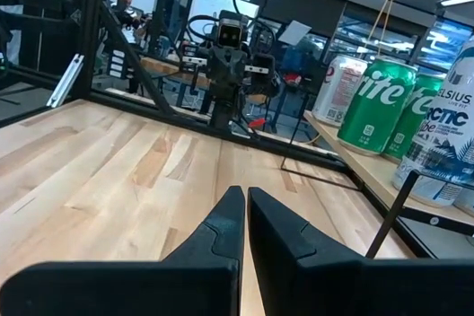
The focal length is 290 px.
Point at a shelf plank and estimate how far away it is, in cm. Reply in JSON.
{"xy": [375, 169], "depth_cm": 34.5}
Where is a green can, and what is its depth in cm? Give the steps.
Location: (383, 92)
Opposite edges: (356, 151), (397, 62)
Apparent span = √((397 - 356)² + (151 - 62)²) = 98 px
Real span ≈ 12.2 cm
Distance = focal length × real span / apparent span = 290 × 12.2 / 98 = 36.1 cm
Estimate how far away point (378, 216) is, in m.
0.565
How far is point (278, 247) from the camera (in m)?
0.067
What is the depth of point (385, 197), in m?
0.286
